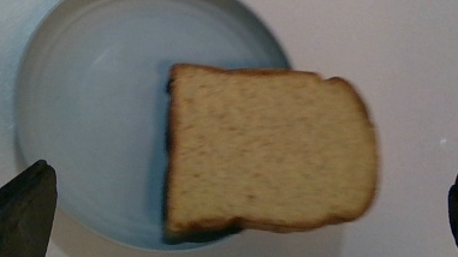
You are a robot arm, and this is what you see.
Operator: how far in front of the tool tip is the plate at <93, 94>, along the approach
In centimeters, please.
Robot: 20.0 centimeters
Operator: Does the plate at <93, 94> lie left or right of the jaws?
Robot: left
